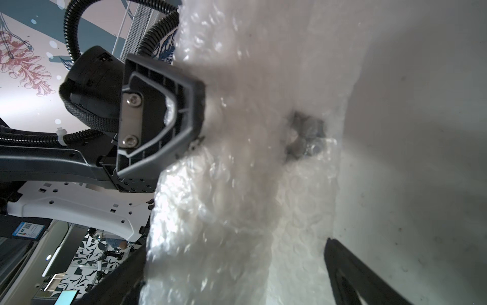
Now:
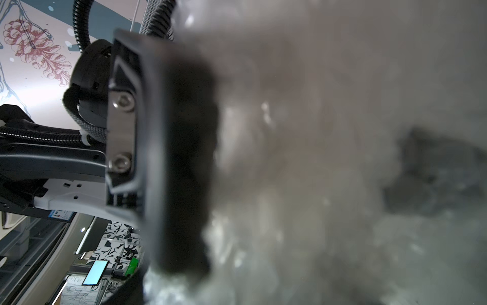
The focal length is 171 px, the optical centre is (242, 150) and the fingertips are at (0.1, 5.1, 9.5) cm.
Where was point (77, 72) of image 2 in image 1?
[74, 71]
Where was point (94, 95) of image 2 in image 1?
[86, 90]
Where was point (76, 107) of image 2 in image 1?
[69, 98]
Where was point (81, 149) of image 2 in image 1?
[57, 148]
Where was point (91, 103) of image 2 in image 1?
[82, 96]
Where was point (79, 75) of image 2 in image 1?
[76, 73]
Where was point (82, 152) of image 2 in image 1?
[58, 152]
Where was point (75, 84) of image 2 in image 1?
[71, 79]
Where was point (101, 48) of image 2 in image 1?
[97, 53]
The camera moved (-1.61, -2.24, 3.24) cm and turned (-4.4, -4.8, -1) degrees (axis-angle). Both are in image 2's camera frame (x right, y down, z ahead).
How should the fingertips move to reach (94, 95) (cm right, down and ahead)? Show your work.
Match in image 1: (86, 90)
Lens distortion: small, but non-square pixels can throw off triangulation
Depth: about 12.8 cm
Right of the camera: about -11.1 cm
Down from the camera: about -3.9 cm
From the fingertips = (right, down, depth) - fingertips = (-11.1, -3.9, 12.8) - (0.1, 5.1, 9.5) = (-11.2, -9.0, 3.3) cm
Between the fingers? no
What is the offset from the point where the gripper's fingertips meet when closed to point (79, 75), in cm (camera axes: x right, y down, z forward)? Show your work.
Match in image 1: (76, 73)
Lens distortion: small, but non-square pixels can throw off triangulation
Depth: about 12.5 cm
Right of the camera: about -12.0 cm
Down from the camera: about -5.2 cm
From the fingertips = (right, down, depth) - fingertips = (-12.0, -5.2, 12.5) - (0.1, 5.1, 9.5) = (-12.1, -10.3, 3.0) cm
Between the fingers? no
